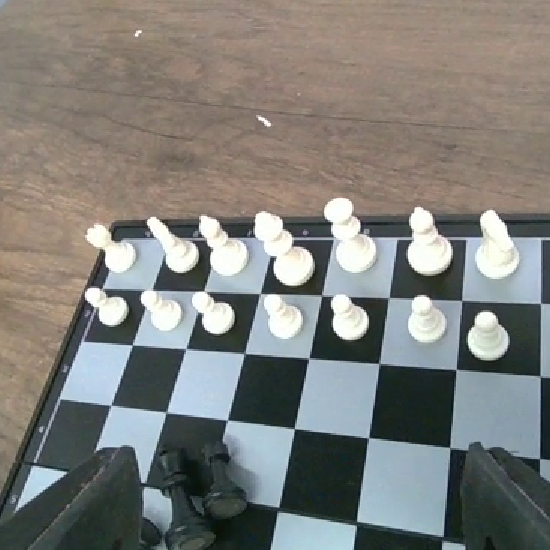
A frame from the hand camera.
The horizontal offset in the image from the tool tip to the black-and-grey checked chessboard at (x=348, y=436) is 2.0cm right.
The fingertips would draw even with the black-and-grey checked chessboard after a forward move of 11.4cm.
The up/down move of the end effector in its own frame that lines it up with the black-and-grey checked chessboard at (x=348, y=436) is 8.8cm down.
